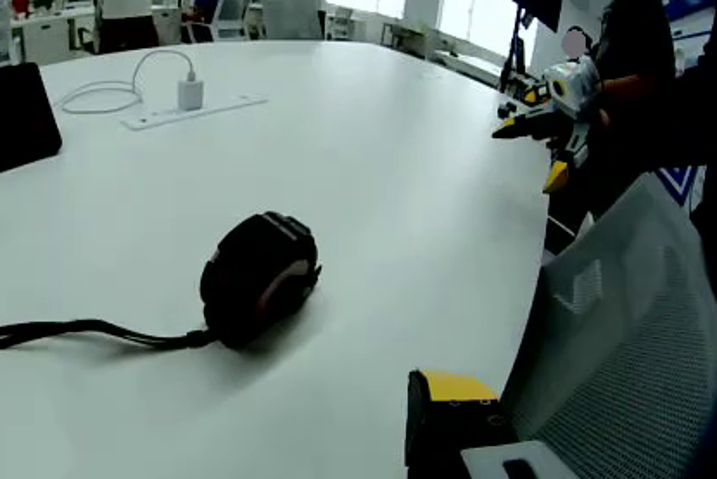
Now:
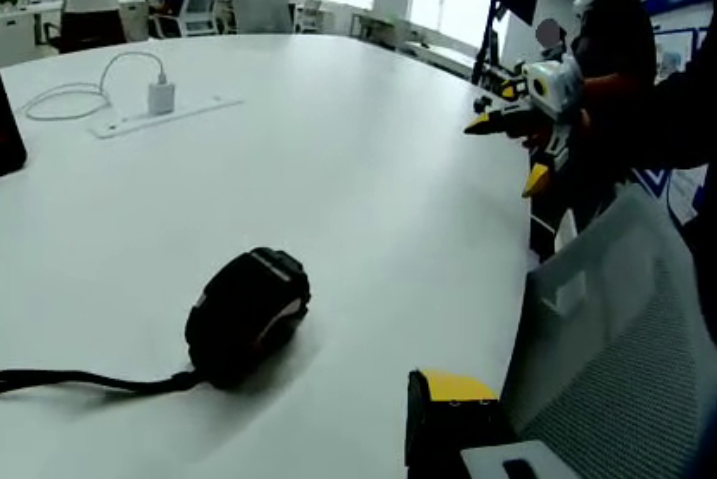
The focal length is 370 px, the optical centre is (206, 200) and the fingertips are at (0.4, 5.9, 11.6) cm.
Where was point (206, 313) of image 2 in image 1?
[219, 269]
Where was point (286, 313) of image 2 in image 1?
[293, 274]
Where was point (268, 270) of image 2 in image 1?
[276, 229]
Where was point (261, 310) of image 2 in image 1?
[271, 265]
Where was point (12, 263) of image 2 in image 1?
[44, 235]
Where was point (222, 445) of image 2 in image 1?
[229, 401]
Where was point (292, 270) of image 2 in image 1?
[299, 232]
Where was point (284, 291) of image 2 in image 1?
[290, 250]
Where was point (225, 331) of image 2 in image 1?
[237, 288]
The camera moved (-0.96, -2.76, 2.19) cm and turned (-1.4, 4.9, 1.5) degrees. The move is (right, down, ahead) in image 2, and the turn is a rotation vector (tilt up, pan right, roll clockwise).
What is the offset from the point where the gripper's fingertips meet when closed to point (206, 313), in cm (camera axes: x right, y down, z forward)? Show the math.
In image 1: (219, 269)
Lens distortion: small
Corrected for the turn = (219, 269) rotated by (1.4, -4.9, -1.5) degrees = (189, 260)
Parallax in y = 260 - 313 = -53 px
Pixels from centre = 260 - 200 = 60 px
Depth = (focal length × move down - pixels from centre × move ahead) / parallax = (370 × (-2.76) - 60 × 2.19) / (-53) = (-1021.2 - 131.4) / (-53) = -1152.6 / (-53) = 21.7 cm
Right of the camera ≈ 0.0 cm
Down from the camera ≈ 6.9 cm
Offset = (right, down, depth) - fingertips = (0.0, 6.9, 21.7) - (0.4, 5.9, 11.6) = (-0.4, 1.0, 10.1) cm
Between the fingers? no
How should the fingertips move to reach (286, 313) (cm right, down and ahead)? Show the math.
In image 1: (293, 274)
Lens distortion: small
Corrected for the turn = (293, 274) rotated by (1.4, -4.9, -1.5) degrees = (262, 262)
Parallax in y = 262 - 313 = -51 px
Pixels from centre = 262 - 200 = 62 px
Depth = (focal length × move down - pixels from centre × move ahead) / parallax = (370 × (-2.76) - 62 × 2.19) / (-51) = (-1021.2 - 135.78) / (-51) = -1156.98 / (-51) = 22.7 cm
Right of the camera ≈ 5.2 cm
Down from the camera ≈ 7.3 cm
Offset = (right, down, depth) - fingertips = (5.2, 7.3, 22.7) - (0.4, 5.9, 11.6) = (4.8, 1.4, 11.1) cm
Between the fingers? no
